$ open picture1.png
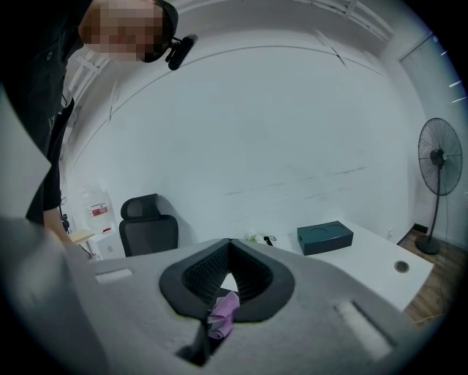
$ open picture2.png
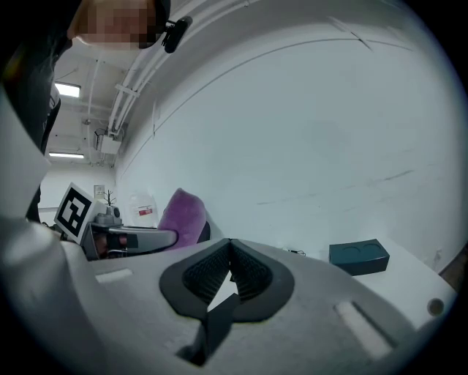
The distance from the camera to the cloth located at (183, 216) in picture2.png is 174 mm.
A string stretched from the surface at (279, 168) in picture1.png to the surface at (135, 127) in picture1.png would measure 1138 mm.
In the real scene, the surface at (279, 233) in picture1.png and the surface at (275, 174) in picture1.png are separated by 340 mm, point to point.
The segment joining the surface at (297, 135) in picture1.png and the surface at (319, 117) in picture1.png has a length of 212 mm.
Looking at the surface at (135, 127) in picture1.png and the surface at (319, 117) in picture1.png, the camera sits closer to the surface at (319, 117) in picture1.png.
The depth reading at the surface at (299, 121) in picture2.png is 487 mm.
